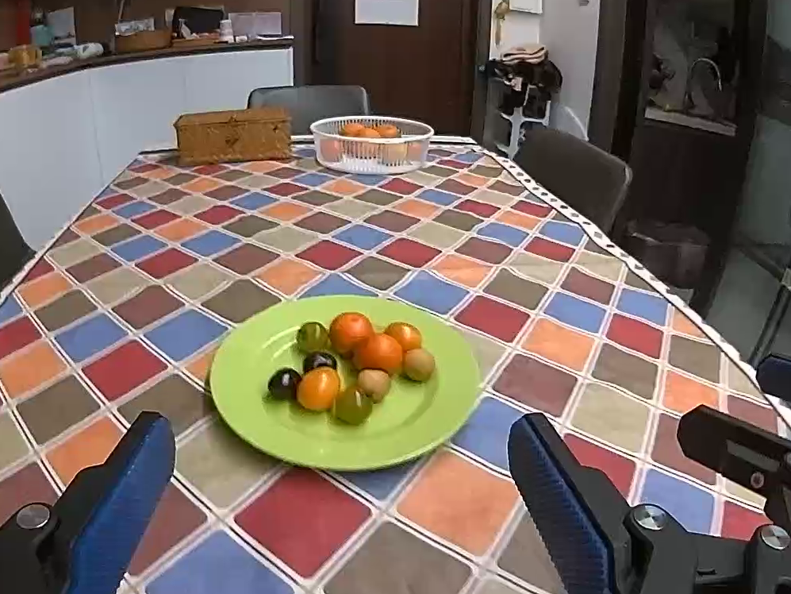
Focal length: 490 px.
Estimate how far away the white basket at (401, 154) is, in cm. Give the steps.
Physical span ≈ 23.2 cm
Edges: (315, 144), (428, 144)
Apparent span = 428 - 315 = 113 px
Depth = focal length * physical span / apparent span = 490 * 23.2 / 113 = 100.6 cm
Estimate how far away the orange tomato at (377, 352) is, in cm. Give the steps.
Physical span ≈ 4.0 cm
Edges: (355, 349), (403, 357)
Apparent span = sqrt((403 - 355)^2 + (357 - 349)^2) = 49 px
Depth = focal length * physical span / apparent span = 490 * 4.0 / 49 = 40.0 cm
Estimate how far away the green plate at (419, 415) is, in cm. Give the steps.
Physical span ≈ 21.8 cm
Edges: (209, 383), (479, 383)
Apparent span = 479 - 209 = 270 px
Depth = focal length * physical span / apparent span = 490 * 21.8 / 270 = 39.6 cm
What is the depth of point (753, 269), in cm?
111.9
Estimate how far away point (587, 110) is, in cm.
182.9
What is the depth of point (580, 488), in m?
0.083
